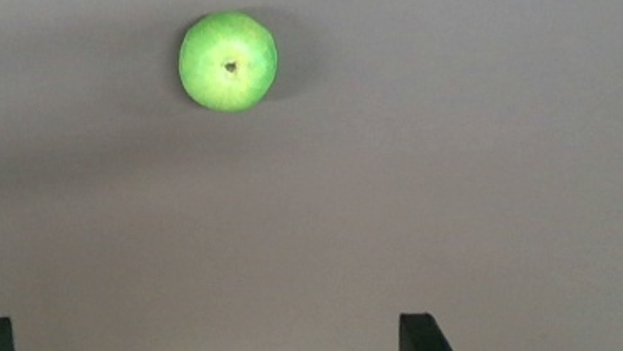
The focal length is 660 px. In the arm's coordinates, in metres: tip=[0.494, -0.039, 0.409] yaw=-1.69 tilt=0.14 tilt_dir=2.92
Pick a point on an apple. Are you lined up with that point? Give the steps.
Apple: pixel (228, 59)
Where the gripper would land: (237, 53)
Offset right in the image ≈ -0.007 m
Offset up in the image ≈ -0.005 m
Image right, in the arm's axes = (cos(yaw), sin(yaw)) = (cos(-1.69), sin(-1.69)) = (-0.119, -0.993)
Image up, in the arm's axes = (-sin(yaw), cos(yaw)) = (0.993, -0.119)
Move = offset right · image right + offset up · image up = -0.007 · (-0.119, -0.993) + (-0.005) · (0.993, -0.119) = (-0.004, 0.008) m
Target = tip + move = (0.494, -0.039) + (-0.004, 0.008) = (0.490, -0.031) m
Length of the move = √((-0.004)² + 0.008²) = 0.009 m
Lined up (within 0.02 m)? 0.009 < 0.02, so yes
